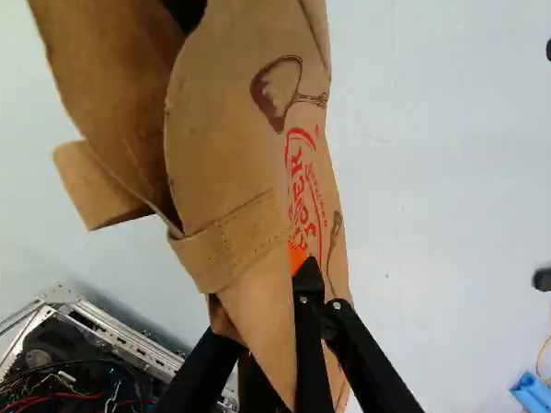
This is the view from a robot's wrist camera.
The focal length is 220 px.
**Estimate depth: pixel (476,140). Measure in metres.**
~0.564 m.

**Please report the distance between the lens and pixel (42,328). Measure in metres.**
~0.440 m.

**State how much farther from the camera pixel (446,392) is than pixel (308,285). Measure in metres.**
~0.579 m.

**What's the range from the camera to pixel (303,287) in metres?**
~0.137 m.

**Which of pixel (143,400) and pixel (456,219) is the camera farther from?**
Pixel (456,219).

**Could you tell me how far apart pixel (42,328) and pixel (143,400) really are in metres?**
~0.255 m.

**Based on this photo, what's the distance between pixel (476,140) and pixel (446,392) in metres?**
~0.873 m.

